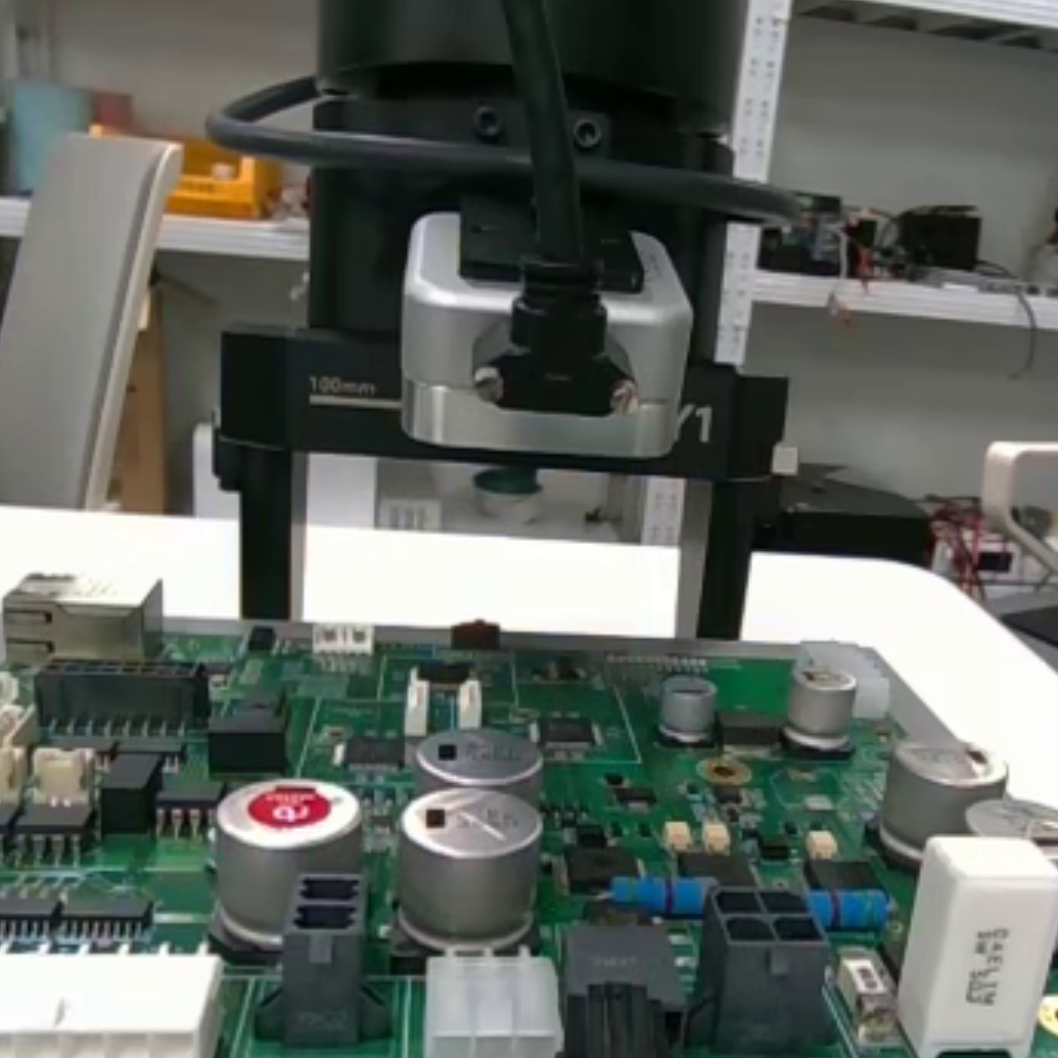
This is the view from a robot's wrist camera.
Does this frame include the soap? no
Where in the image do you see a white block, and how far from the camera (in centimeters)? (964, 936), 13.7 cm
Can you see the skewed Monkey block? no
